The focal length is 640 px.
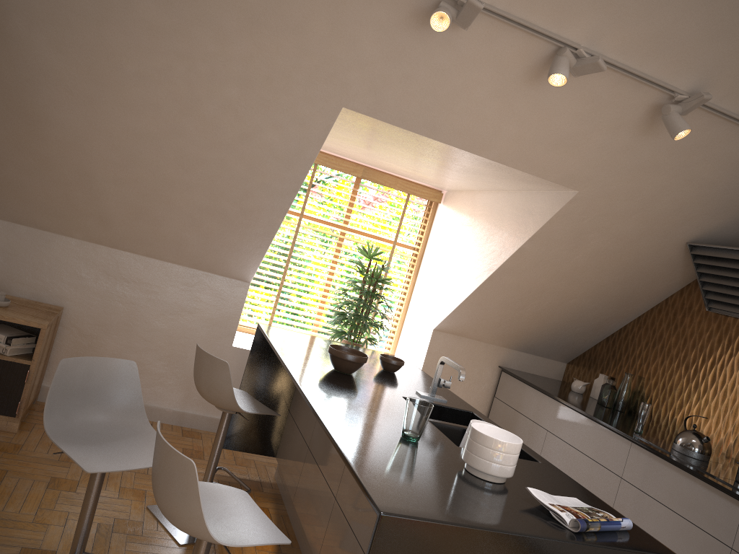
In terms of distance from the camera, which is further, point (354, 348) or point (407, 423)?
point (354, 348)

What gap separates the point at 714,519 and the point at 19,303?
13.1 ft

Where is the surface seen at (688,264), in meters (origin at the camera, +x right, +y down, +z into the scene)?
(2.09, 0.09, 4.18)

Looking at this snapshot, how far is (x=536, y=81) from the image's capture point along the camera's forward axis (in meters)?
3.05

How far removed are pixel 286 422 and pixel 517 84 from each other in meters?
2.43

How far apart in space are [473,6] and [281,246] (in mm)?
2886

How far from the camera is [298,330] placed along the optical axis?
17.1ft

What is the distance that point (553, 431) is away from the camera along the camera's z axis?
14.1 feet

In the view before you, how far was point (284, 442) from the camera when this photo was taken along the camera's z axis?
3.93 metres

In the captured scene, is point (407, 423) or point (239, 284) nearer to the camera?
point (407, 423)

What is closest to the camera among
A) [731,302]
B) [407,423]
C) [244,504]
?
[244,504]

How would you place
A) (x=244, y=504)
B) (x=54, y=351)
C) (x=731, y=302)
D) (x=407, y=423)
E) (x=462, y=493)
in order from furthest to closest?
1. (x=54, y=351)
2. (x=731, y=302)
3. (x=407, y=423)
4. (x=244, y=504)
5. (x=462, y=493)

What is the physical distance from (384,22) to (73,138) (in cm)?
180

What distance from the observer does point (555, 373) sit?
5.30 meters

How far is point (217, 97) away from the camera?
3176 millimetres

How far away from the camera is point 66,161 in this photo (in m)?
3.57

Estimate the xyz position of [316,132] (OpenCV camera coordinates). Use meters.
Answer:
(-0.28, -0.61, 3.34)

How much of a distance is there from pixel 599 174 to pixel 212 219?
2286mm

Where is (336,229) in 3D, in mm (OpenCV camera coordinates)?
(-268, -170, 5224)

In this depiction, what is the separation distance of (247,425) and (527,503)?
233 cm

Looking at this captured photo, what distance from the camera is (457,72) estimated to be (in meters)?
3.02

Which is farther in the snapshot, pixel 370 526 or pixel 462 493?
pixel 370 526

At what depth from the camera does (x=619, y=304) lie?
4584 millimetres
